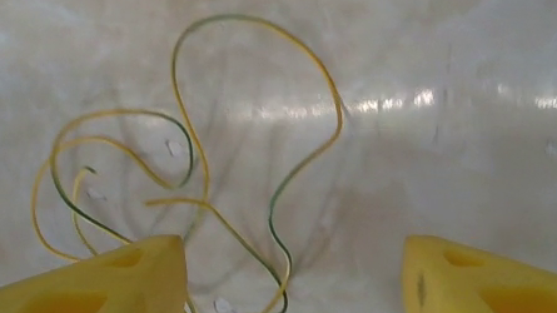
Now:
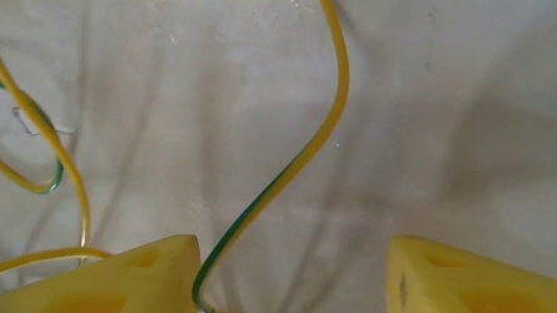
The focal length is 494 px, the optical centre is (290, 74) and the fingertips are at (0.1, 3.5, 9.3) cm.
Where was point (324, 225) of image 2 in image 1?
[326, 206]
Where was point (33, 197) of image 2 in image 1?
[166, 192]
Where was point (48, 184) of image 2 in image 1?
[176, 185]
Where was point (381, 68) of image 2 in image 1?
[356, 127]
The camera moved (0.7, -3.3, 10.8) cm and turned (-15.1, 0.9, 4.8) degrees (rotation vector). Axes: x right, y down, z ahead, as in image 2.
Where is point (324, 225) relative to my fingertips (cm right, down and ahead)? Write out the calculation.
Match in image 1: (326, 206)
Lens distortion: small
Without the rotation = (326, 206) rotated by (15.1, -0.9, -4.8) degrees = (322, 70)
Disparity in y = 70 - 225 = -155 px
Pixels from centre = 70 - 74 = -4 px
Depth = (focal length * move down - pixels from centre * move ahead) / disparity = (494 * (-3.3) - (-4) * 10.8) / (-155) = (-1630.2 - (-43.2)) / (-155) = -1587 / (-155) = 10.2 cm
Right of the camera = (x - centre x) * depth / focal length = (324 - 290) * 10.2 / 494 = 0.7 cm
Down from the camera = (y - centre y) * depth / focal length = (225 - 74) * 10.2 / 494 = 3.1 cm
From the fingertips = (right, down, depth) - fingertips = (0.7, 3.1, 10.2) - (0.1, 3.5, 9.3) = (0.6, -0.4, 0.9) cm
Between the fingers? maybe
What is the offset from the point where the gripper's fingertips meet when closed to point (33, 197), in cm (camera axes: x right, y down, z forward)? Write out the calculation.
Match in image 1: (166, 192)
Lens distortion: small
Without the rotation = (166, 192) rotated by (15.1, -0.9, -4.8) degrees = (166, 70)
Disparity in x = 166 - 33 = 133 px
Pixels from centre = 166 - 290 = -124 px
Depth = (focal length * move right - pixels from centre * move ahead) / disparity = (494 * 0.7 - (-124) * 10.8) / 133 = (345.8 - (-1339.2)) / 133 = 1685 / 133 = 12.7 cm
Right of the camera = (x - centre x) * depth / focal length = (33 - 290) * 12.7 / 494 = -6.6 cm
Down from the camera = (y - centre y) * depth / focal length = (197 - 74) * 12.7 / 494 = 3.2 cm
From the fingertips = (right, down, depth) - fingertips = (-6.6, 3.2, 12.7) - (0.1, 3.5, 9.3) = (-6.7, -0.3, 3.4) cm
Between the fingers? no
